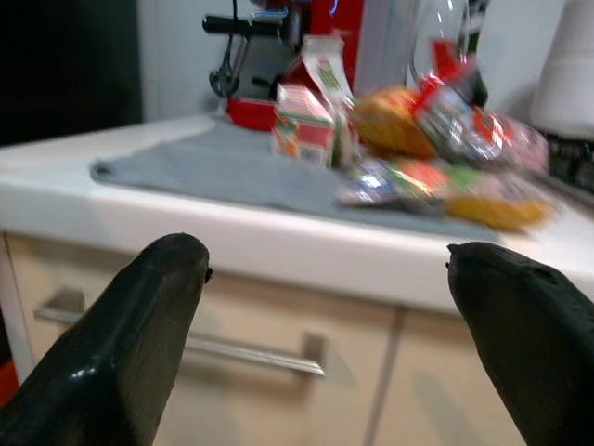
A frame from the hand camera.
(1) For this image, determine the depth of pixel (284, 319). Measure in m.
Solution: 0.245 m
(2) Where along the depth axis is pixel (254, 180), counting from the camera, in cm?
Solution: 27.8 cm
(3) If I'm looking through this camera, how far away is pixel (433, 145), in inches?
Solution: 9.4 in
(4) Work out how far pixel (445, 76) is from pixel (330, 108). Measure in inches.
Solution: 4.8 in
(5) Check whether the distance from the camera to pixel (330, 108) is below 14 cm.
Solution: no
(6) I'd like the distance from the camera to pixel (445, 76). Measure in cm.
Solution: 22.8 cm
